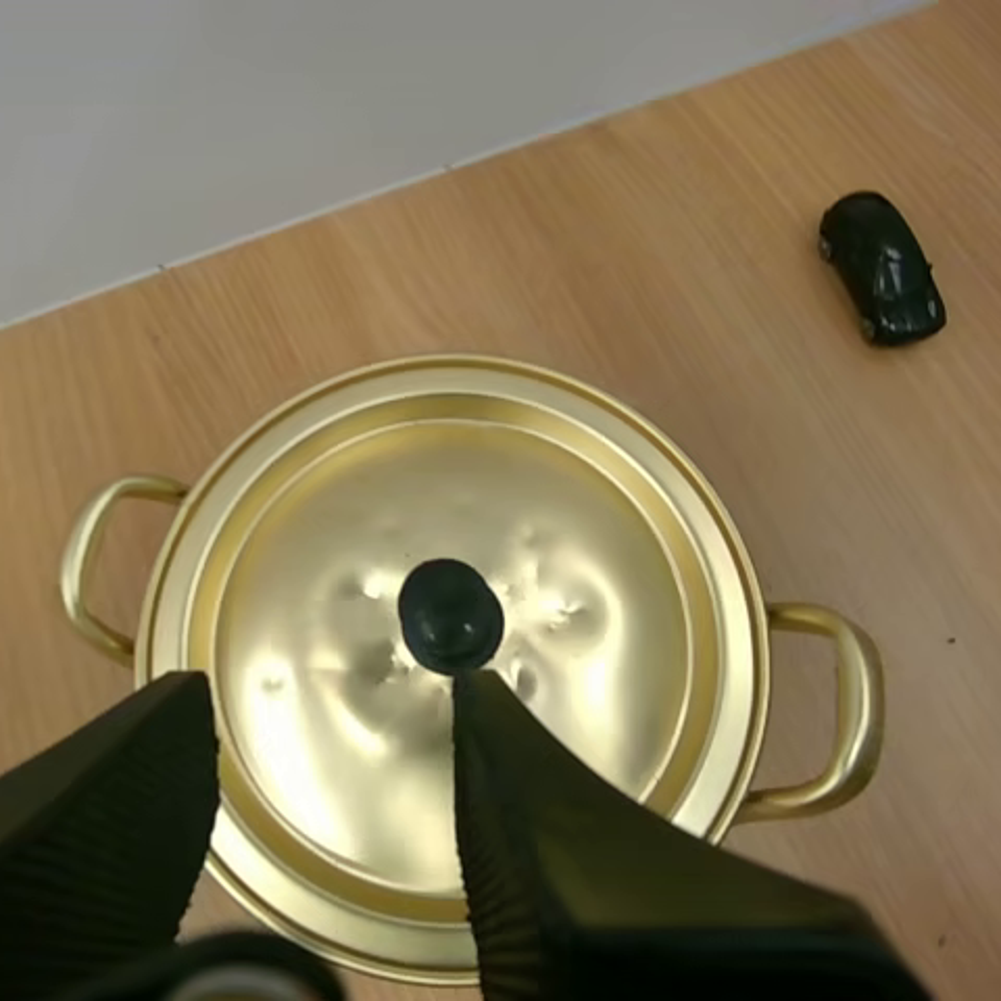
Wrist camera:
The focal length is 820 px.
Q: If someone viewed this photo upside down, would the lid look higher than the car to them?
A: yes
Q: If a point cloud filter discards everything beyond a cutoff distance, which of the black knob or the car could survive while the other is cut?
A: the black knob
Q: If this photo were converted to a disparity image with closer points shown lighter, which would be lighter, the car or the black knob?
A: the black knob
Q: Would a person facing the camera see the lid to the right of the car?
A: yes
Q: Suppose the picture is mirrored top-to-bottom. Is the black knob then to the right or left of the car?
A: left
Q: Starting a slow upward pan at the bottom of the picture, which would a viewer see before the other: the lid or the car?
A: the lid
